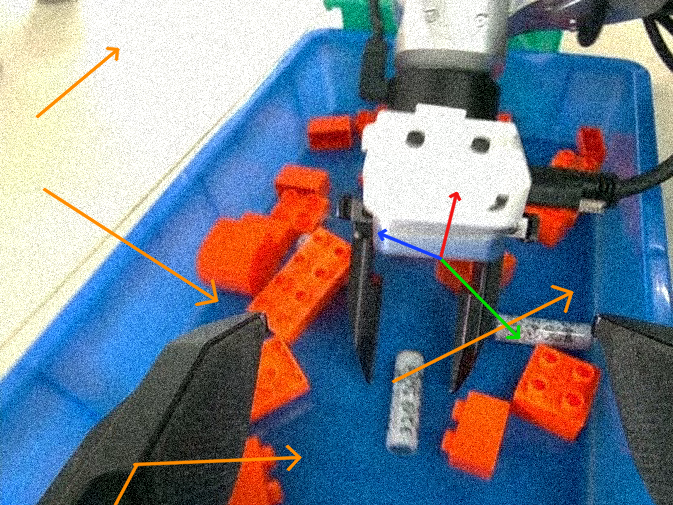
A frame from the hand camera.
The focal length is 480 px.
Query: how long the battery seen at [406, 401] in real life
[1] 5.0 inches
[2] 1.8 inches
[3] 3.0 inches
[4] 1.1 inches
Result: 2
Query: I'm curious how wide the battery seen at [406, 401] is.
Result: 0.5 inches
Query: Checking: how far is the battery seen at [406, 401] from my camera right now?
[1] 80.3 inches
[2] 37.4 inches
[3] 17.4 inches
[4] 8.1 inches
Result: 4
